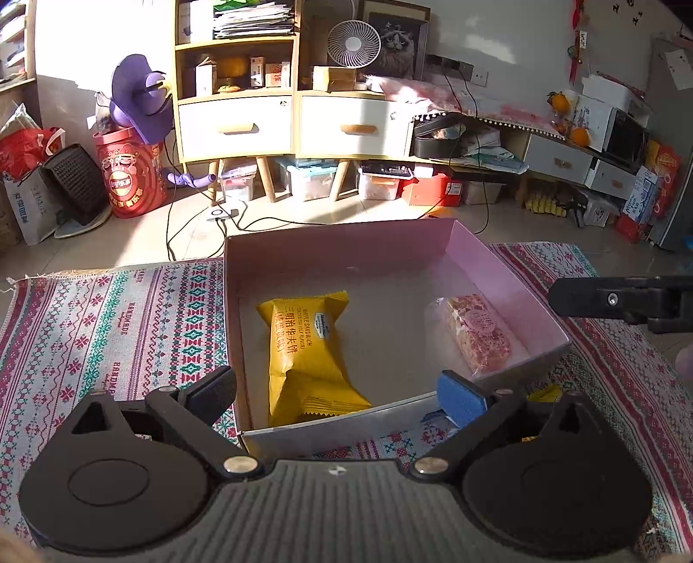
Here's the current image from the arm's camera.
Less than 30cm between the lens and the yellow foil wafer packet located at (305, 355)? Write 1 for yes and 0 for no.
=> 1
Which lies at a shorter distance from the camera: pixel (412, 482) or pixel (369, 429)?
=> The nearer one is pixel (412, 482).
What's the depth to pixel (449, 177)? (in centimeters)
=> Somewhere near 115.6cm.
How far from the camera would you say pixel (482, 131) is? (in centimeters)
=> 108.8cm or so.
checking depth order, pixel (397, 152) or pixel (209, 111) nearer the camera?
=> Pixel (209, 111) sits closer.
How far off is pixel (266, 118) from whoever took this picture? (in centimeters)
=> Estimated at 90.1cm.
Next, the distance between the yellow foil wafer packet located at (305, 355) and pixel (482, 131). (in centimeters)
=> Around 123.2cm, point to point.
